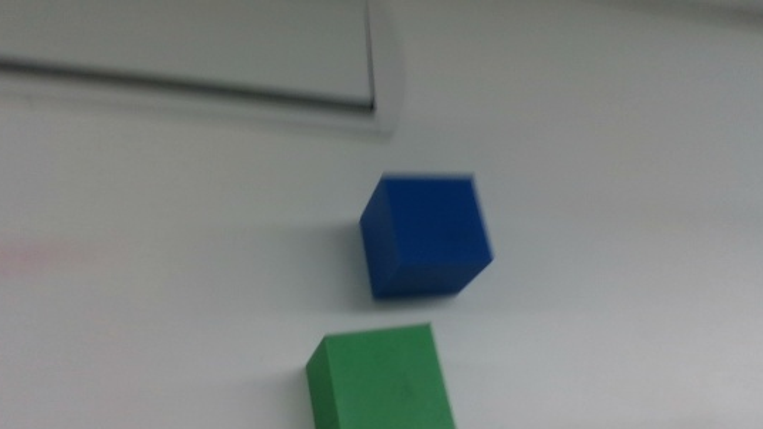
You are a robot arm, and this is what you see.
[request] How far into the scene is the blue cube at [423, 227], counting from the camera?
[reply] about 296 millimetres
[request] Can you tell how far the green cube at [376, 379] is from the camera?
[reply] about 269 millimetres
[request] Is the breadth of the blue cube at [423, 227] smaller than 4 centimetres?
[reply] no
